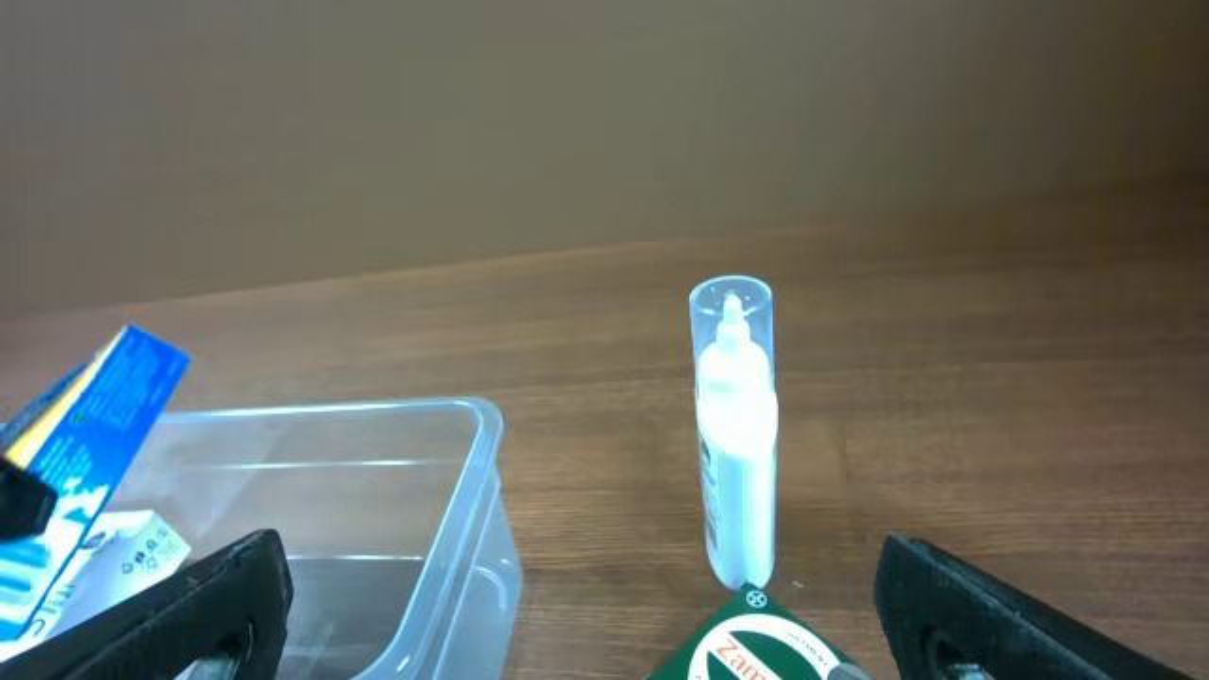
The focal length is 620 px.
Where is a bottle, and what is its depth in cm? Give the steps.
Pixel: (732, 299)
Opposite edges: (700, 434), (777, 430)
Span in the image = √((777 - 700)² + (434 - 430)²) = 77 px
Real span ≈ 2.8 cm
Distance = focal length × real span / span in the image = 620 × 2.8 / 77 = 22.5 cm
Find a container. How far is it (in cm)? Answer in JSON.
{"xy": [367, 478], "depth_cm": 29.9}
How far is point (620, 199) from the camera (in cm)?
58.5
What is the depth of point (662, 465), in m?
0.35
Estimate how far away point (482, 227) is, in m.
0.61
